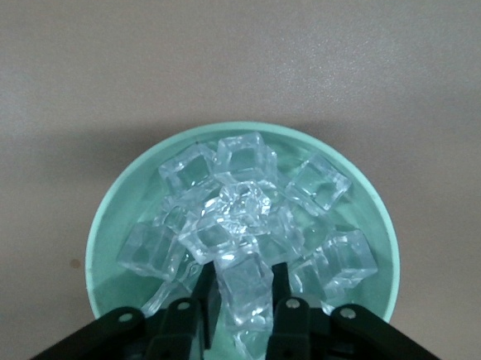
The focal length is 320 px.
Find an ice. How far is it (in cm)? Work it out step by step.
Location: (317, 185)
Edges: (298, 170), (334, 202)
Span in pixels = √((334 - 298)² + (202 - 170)²) = 48 px
Physical span ≈ 2.2 cm
Distance from the camera = focal length · physical span / span in pixels = 320 · 2.2 / 48 = 14.7 cm
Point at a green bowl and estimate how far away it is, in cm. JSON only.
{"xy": [131, 200], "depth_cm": 14.3}
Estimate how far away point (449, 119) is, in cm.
18.1
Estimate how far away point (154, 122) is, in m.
0.18
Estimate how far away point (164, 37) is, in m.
0.17
